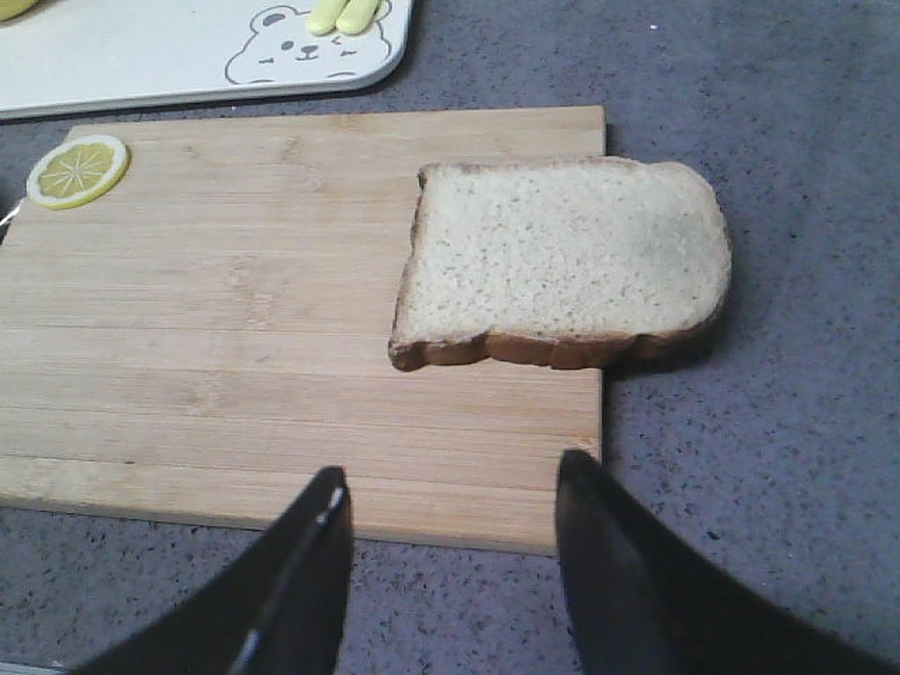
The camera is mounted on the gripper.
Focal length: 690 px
**Question:** Which way should the end effector shift to line up with the bread at pixel (582,260), left or right? Tell me briefly.
**Answer:** The bread at pixel (582,260) lies to the gripper's right.

**Question:** How far does the TCP still need to travel forward to reach the level of the bread at pixel (582,260)? Answer in a sentence.
**Answer:** In the gripper's forward direction, the gap from the tips to the bread at pixel (582,260) measures 18.3 centimetres.

